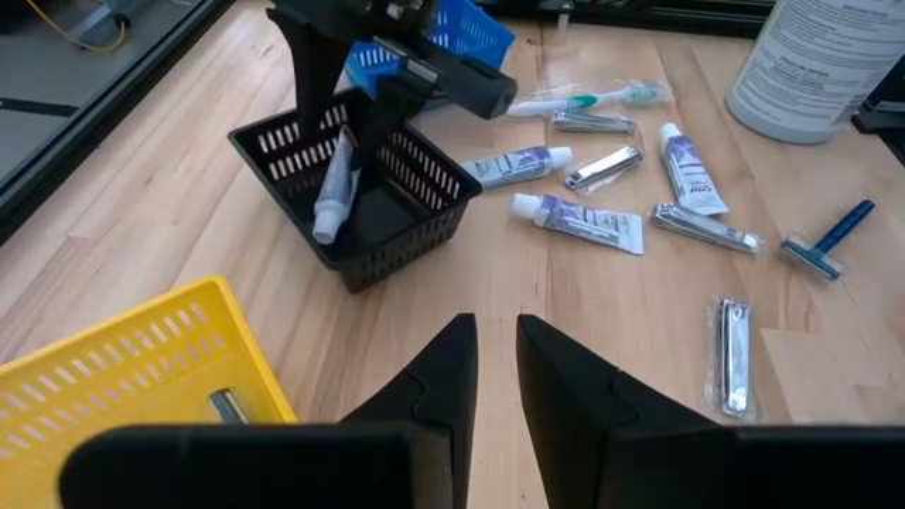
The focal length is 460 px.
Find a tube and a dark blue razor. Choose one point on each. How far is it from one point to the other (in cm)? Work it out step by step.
Tube: at (611, 228), depth ≈ 34.4 cm
Dark blue razor: at (812, 255), depth ≈ 32.6 cm
Difference across the image ≈ 14.1 cm
Depth difference = 34.4 − 32.6 = 1.8 cm
Total distance = √(difference across the image² + depth difference²) = √(14.1² + 1.8²) = 14.2 cm
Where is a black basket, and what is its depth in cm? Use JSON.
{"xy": [416, 188], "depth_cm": 35.2}
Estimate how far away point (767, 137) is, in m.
0.440
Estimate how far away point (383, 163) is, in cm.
37.7
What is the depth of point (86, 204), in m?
0.346
